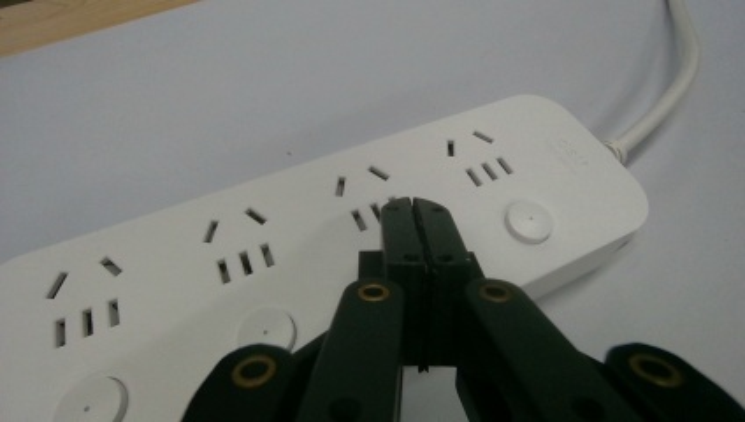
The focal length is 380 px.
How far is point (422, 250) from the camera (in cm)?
8.3
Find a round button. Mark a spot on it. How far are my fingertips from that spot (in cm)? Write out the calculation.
Where the fingertips would meet: at (405, 236), depth ≈ 11.4 cm
Round button: at (529, 224), depth ≈ 11.8 cm
Ahead = object depth - fingertip depth = 11.8 - 11.4 = 0.4 cm
Right of the fingertips ≈ 3.9 cm
Down from the fingertips ≈ -0.3 cm
Total distance = √(ahead² + right² + down²) = √(0.4² + 3.9² + (-0.3)²) = 3.9 cm
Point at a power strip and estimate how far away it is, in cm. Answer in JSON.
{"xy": [215, 276], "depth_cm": 10.7}
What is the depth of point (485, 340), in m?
0.06
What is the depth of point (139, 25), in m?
0.22
